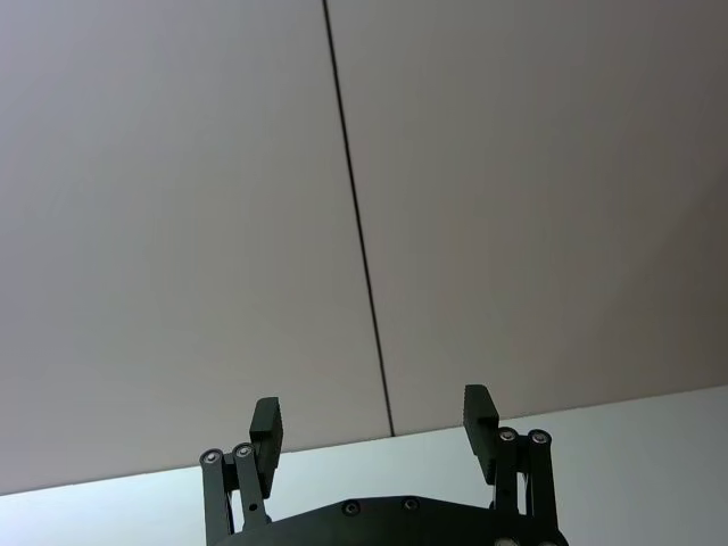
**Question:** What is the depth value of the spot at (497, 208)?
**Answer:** The spot at (497, 208) appears at a camera distance of 428 mm.

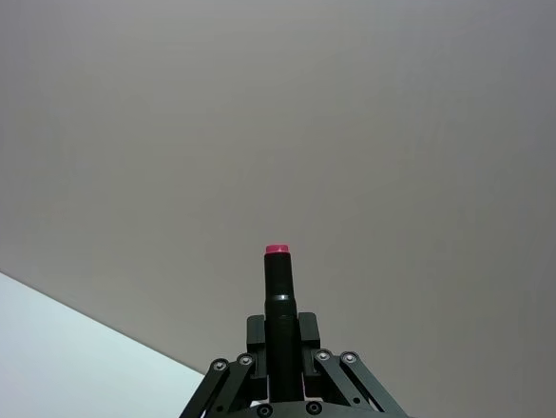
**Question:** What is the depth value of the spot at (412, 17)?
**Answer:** The spot at (412, 17) appears at a camera distance of 331 mm.

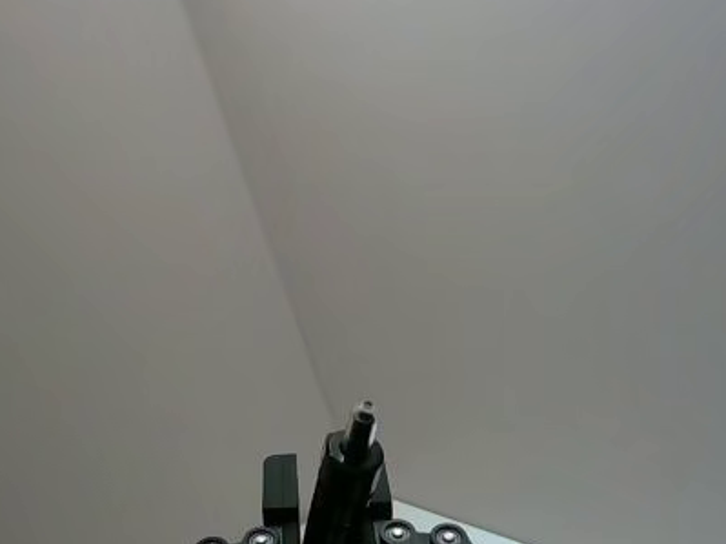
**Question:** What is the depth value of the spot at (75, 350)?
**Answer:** The spot at (75, 350) appears at a camera distance of 698 mm.

